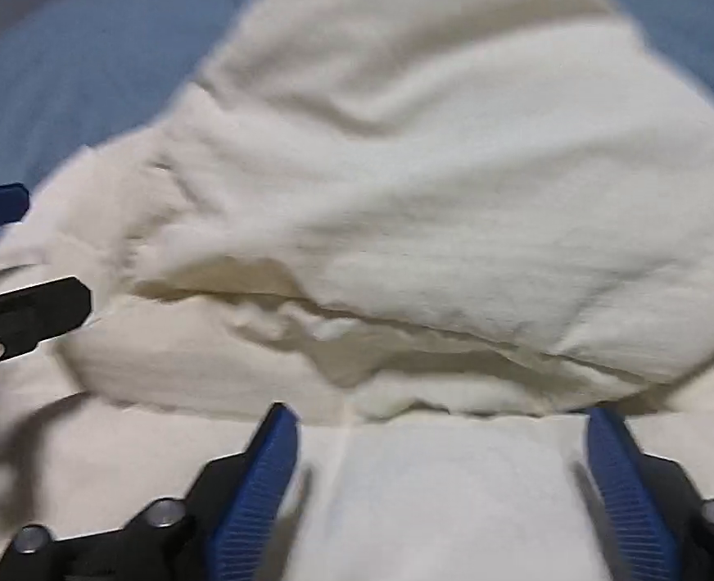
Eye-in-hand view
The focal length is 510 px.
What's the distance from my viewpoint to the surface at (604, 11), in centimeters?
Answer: It's 17.7 cm away.
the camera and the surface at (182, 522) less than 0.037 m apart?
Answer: nope
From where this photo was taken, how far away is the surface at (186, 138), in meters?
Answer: Somewhere near 0.169 m.
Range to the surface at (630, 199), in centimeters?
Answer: That's 13.7 cm.
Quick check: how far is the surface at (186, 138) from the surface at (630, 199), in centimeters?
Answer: approx 15.0 cm
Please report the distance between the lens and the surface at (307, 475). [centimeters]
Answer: Approximately 14.6 cm.
